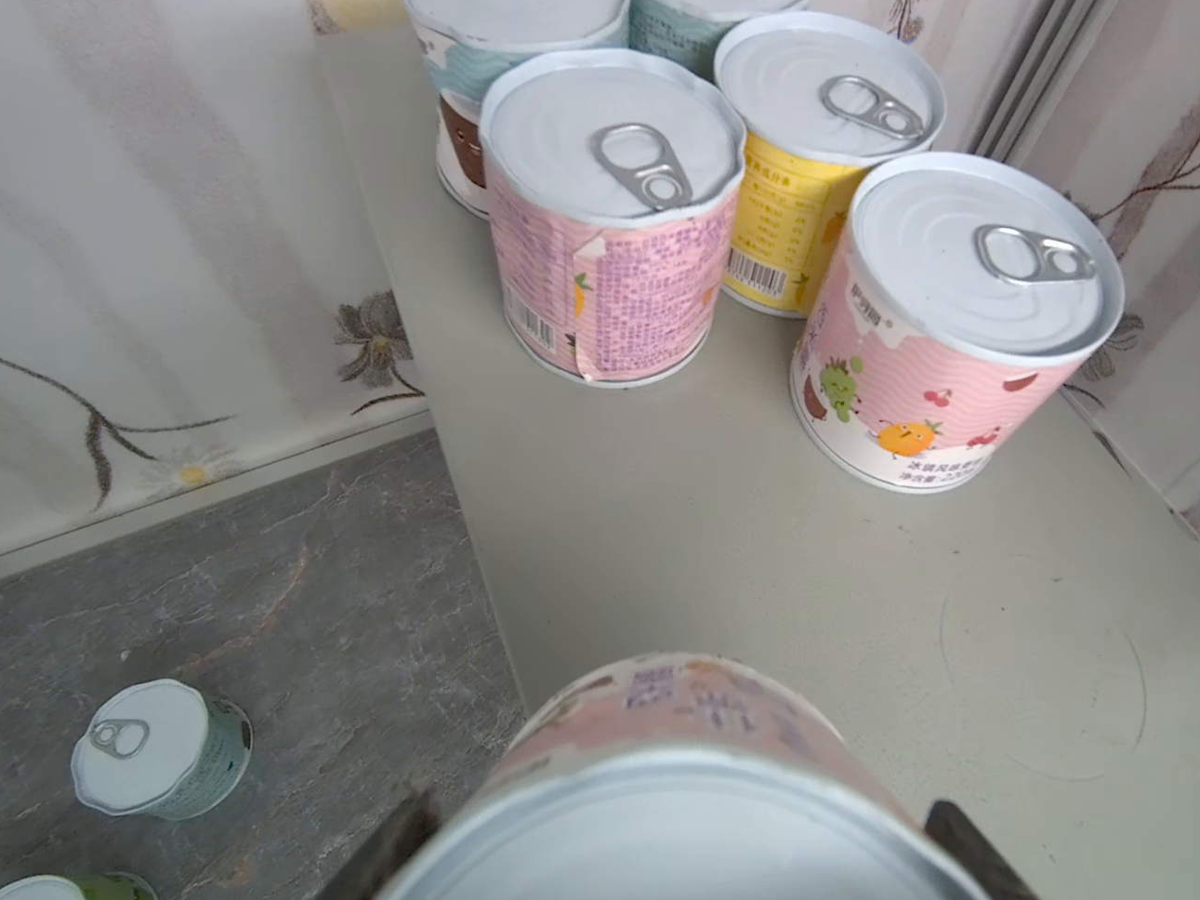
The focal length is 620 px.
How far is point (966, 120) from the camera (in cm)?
71.6
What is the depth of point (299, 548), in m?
0.53
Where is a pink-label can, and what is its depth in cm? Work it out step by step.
Position in the image: (970, 302)
Endpoints: (845, 231), (1034, 409)
Size in pixels = √((1034 - 845)² + (409 - 231)²) = 260 px
Actual size ≈ 6.7 cm
Depth = focal length × actual size / size in pixels = 620 × 6.7 / 260 = 16.0 cm
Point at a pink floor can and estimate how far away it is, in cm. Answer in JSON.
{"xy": [612, 136], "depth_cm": 17.3}
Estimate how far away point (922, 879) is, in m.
0.06
